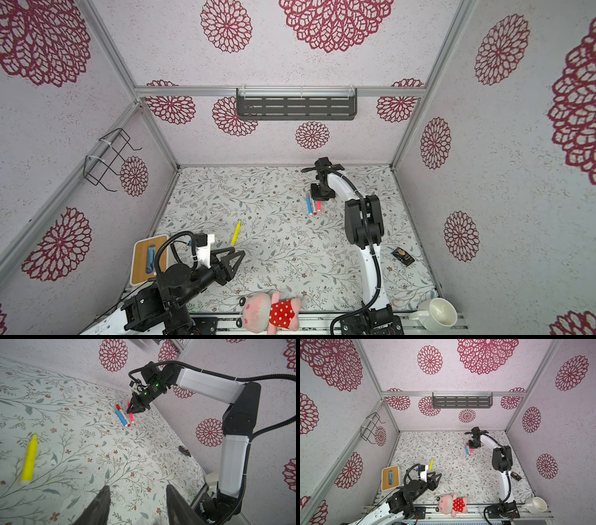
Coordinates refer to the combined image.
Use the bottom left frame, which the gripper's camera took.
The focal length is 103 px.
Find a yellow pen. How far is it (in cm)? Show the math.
Location: (29, 458)
Opposite edges: (25, 485), (36, 434)
Span in pixels = √((36 − 25)² + (485 − 434)²) = 52 px
Actual span ≈ 11.9 cm
Depth = focal length × actual span / span in pixels = 103 × 11.9 / 52 = 23.6 cm
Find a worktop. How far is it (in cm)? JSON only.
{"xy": [144, 451], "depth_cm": 46.4}
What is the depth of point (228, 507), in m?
0.334
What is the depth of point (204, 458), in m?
0.696
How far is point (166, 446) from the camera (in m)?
0.589
